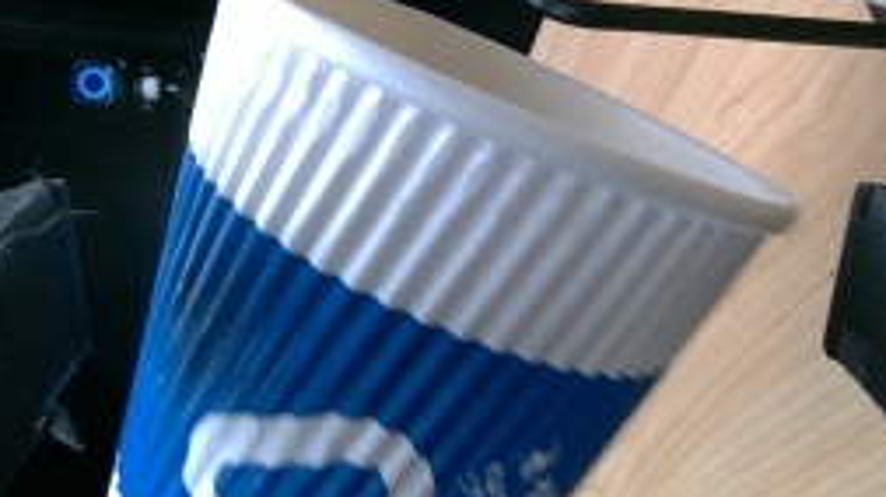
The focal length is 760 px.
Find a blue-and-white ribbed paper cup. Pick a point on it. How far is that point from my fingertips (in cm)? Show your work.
Where the fingertips would meet: pixel (450, 208), depth ≈ 11.2 cm
Blue-and-white ribbed paper cup: pixel (460, 243), depth ≈ 6.0 cm
Forward = object depth - fingertip depth = 6.0 - 11.2 = -5.2 cm
Right of the fingertips ≈ -0.3 cm
Down from the fingertips ≈ 0.0 cm
Total distance = sqrt(forward^2 + right^2 + down^2) = sqrt((-5.2)^2 + (-0.3)^2 + 0.0^2) = 5.2 cm
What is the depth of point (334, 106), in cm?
6.0
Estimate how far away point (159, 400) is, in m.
0.080
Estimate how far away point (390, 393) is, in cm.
6.6
